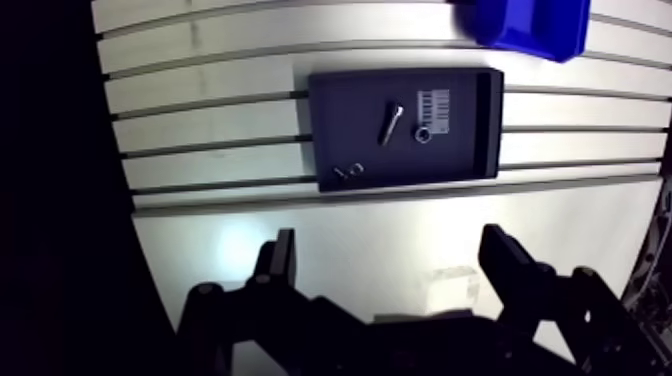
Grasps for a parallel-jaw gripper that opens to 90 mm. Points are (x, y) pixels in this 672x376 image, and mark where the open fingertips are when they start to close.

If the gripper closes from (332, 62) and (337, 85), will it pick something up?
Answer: No

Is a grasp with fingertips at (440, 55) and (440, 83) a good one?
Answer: Yes

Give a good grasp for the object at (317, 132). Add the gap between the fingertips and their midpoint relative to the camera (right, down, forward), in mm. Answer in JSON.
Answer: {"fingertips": [[406, 58], [407, 81]], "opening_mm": 25, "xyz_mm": [90, -128, 382]}

